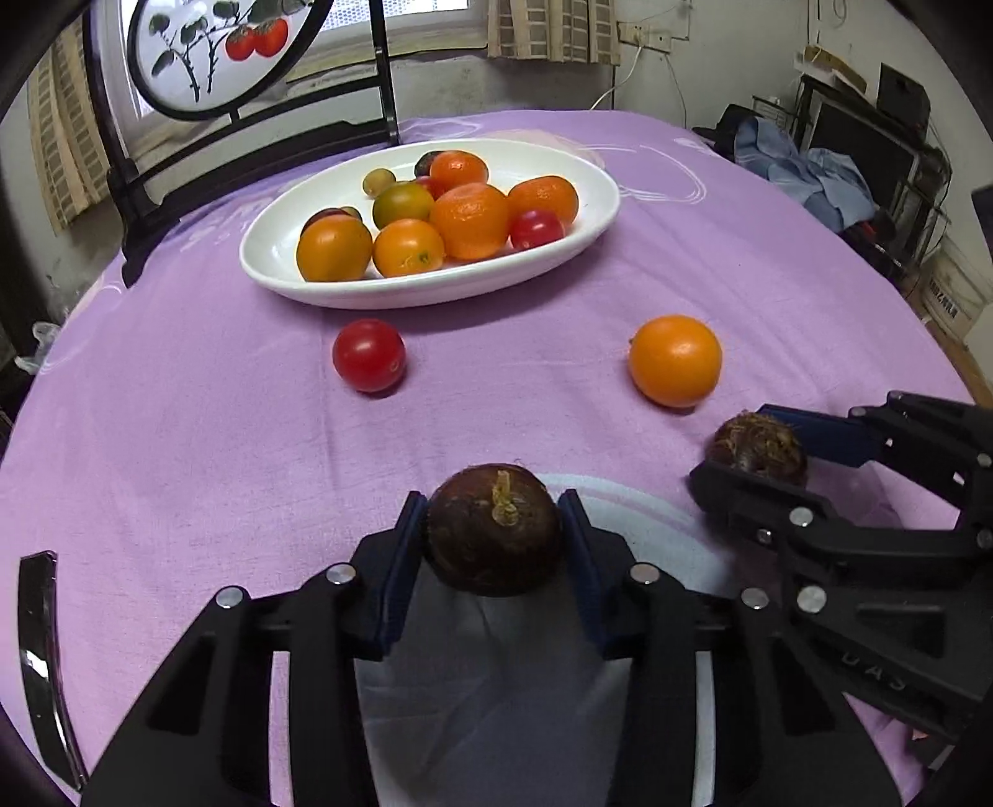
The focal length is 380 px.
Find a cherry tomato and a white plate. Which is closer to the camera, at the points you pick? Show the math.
Cherry tomato: at (370, 354), depth ~ 14.0 cm
White plate: at (267, 250), depth ~ 20.6 cm
Comparison: 14.0 < 20.6
Closer to the camera: cherry tomato
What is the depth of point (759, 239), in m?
0.230
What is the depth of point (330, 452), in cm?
13.9
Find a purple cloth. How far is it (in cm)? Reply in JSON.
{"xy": [191, 446], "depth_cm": 14.1}
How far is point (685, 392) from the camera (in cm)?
13.1
